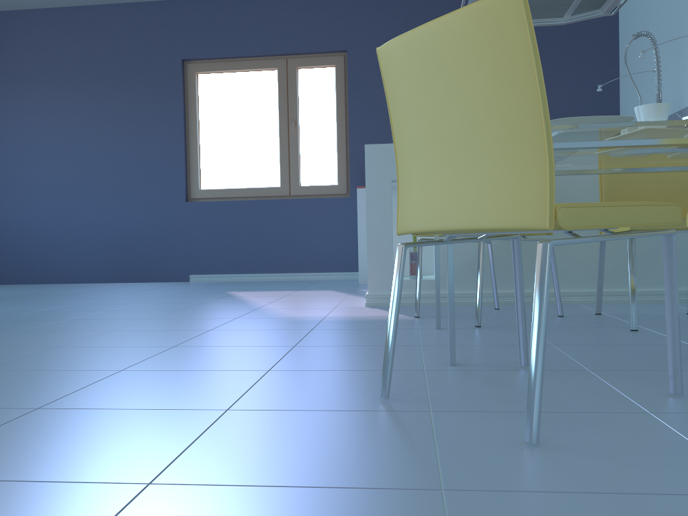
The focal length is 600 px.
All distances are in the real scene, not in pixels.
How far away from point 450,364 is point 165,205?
431 centimetres

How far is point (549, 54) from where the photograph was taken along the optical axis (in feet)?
16.2

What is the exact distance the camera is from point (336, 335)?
6.71 ft

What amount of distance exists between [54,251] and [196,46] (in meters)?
2.26

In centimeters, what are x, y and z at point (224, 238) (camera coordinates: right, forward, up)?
(-106, 528, 17)

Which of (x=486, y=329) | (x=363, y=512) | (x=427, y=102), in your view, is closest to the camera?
(x=363, y=512)

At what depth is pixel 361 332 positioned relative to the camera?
2110 mm

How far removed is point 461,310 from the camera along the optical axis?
2.69 m

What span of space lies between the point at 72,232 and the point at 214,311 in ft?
10.4

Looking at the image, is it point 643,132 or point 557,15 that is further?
point 557,15

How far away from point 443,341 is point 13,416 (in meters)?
1.20

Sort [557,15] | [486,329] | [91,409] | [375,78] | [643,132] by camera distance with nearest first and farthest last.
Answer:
[91,409] < [643,132] < [486,329] < [557,15] < [375,78]

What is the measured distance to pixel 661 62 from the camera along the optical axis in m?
4.11

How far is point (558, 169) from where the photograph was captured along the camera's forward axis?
2845 millimetres

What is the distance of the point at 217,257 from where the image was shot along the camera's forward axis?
529cm

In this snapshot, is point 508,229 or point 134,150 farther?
point 134,150

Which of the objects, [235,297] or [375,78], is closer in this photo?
[235,297]

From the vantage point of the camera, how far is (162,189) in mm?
5323

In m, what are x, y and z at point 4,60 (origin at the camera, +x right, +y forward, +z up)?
(-3.10, 5.44, 1.80)

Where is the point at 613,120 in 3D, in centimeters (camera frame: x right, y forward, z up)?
(66, 147, 34)

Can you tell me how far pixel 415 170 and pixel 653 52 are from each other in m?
3.93

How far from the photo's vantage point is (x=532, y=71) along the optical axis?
919 millimetres

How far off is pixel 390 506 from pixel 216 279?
473 centimetres
